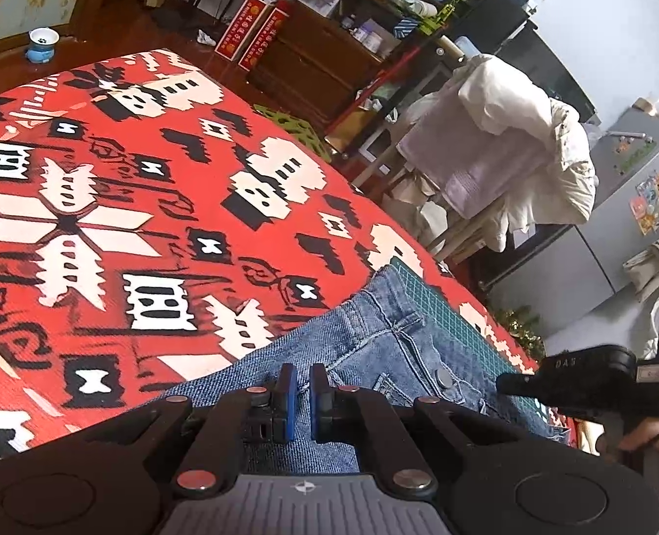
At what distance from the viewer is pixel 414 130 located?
36.10 inches

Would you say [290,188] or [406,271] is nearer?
[290,188]

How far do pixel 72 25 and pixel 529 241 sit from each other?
2.221 meters

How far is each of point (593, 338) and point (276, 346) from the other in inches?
76.36

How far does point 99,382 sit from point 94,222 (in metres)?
0.085

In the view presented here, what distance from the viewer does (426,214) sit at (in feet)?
5.194

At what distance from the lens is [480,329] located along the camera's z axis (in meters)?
0.373

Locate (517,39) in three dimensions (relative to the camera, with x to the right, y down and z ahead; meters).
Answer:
(0.936, -1.126, 1.363)

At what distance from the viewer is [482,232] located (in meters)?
1.015

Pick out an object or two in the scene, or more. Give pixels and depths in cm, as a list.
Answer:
- red patterned cloth (100, 221): 16.2 cm

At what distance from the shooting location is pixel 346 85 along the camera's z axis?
1.503m

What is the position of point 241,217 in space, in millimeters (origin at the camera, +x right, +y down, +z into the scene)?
(-57, -33, 232)

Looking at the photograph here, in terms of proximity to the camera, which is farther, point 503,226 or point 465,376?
point 503,226

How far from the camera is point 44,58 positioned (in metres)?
0.816

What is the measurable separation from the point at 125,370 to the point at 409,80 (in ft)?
5.261

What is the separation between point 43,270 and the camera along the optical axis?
12.7cm

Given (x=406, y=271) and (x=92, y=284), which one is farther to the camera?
(x=406, y=271)

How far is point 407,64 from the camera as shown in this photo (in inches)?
53.72
